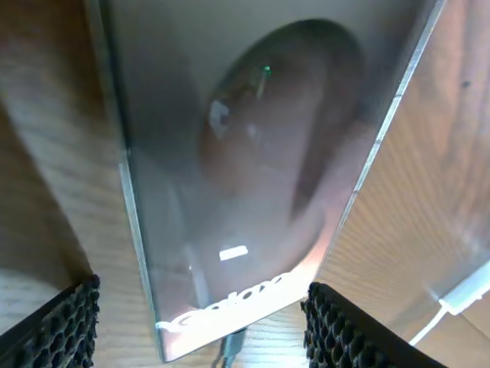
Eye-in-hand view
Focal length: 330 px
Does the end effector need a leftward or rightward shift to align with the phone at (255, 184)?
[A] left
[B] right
B
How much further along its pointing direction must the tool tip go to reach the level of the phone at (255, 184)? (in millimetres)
13 mm
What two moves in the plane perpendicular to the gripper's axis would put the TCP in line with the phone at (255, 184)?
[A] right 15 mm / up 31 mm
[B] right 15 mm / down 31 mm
A
